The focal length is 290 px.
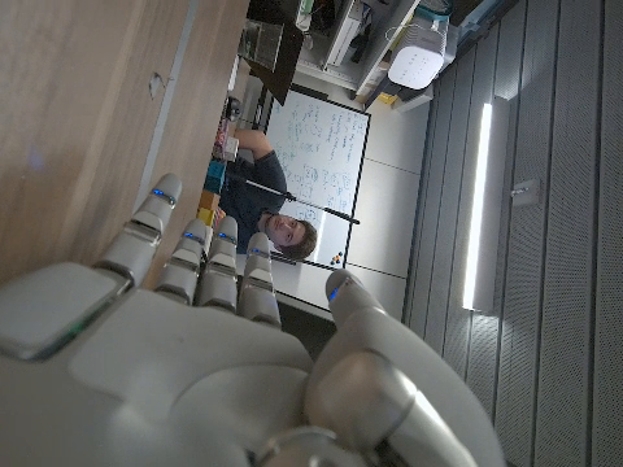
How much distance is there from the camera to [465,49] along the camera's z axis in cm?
256.9

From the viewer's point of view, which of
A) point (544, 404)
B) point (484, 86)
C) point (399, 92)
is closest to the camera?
point (544, 404)

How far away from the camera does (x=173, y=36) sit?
0.212 metres

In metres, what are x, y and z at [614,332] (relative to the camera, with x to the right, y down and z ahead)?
(1.123, 0.348, 1.237)

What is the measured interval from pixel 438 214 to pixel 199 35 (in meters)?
2.348

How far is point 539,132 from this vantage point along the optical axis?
1754 millimetres

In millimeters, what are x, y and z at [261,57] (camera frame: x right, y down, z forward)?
(-120, -377, 667)

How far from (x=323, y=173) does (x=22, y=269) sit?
7.040 feet

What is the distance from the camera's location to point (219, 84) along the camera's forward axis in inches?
17.00

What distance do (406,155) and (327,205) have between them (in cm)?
97.3

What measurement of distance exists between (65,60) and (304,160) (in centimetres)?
211.0

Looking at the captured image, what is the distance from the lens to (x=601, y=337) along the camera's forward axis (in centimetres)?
127.0

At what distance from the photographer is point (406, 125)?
2.711m

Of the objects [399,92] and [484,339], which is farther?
[399,92]

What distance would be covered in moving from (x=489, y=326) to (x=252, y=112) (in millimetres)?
2040

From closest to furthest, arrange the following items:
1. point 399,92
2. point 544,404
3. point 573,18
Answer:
point 544,404
point 573,18
point 399,92

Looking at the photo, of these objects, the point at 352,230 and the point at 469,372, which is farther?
the point at 352,230

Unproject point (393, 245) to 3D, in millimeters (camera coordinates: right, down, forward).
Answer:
(674, 99, 2539)

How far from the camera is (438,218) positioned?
7.734 ft

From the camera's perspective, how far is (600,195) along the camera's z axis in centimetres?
140.2

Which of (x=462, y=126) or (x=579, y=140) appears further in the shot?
(x=462, y=126)

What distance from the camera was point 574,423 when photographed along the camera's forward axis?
127.5 centimetres

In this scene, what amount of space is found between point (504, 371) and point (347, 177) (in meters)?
1.423
